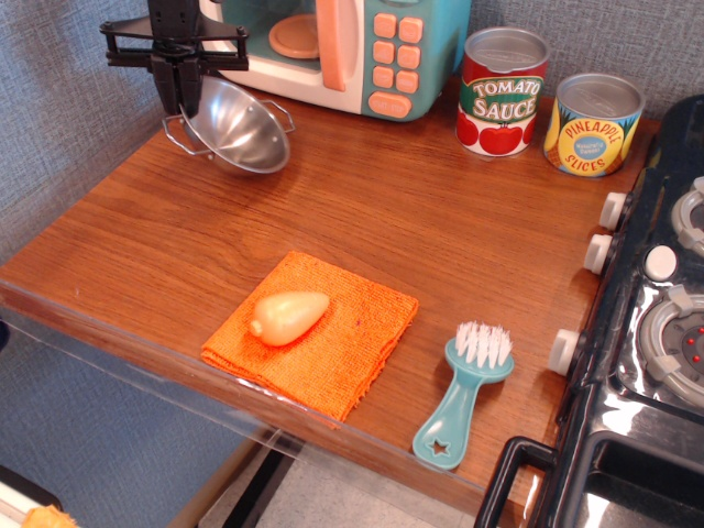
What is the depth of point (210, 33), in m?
0.473
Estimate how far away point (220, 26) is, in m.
0.481
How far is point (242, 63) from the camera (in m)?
0.492
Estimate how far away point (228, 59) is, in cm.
48.9
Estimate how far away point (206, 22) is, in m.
0.484
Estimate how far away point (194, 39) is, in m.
0.470
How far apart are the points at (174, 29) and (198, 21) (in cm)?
2.8
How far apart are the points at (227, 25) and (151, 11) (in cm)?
5.4
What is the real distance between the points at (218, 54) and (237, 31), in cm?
2.3
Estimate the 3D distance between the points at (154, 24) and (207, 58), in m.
0.044
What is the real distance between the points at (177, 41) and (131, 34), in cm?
3.3
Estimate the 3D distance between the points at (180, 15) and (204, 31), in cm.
2.2
